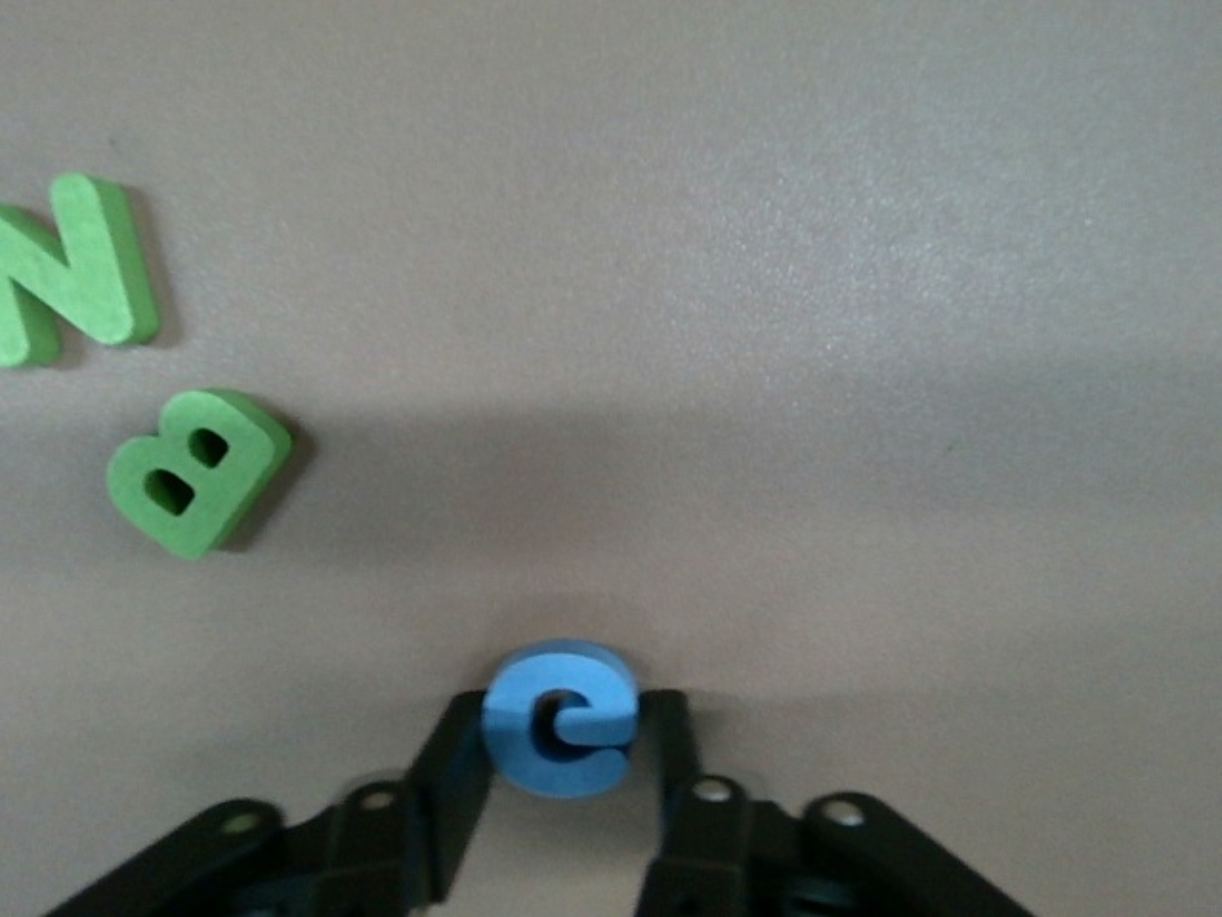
> Need to know how long the green letter at <184, 486> is before moving on.
3.2 cm
> For the green letter at <184, 486>, is its width over 4 cm? (yes/no)
no
> What's the depth to the green letter at <184, 486>?
14.8 cm
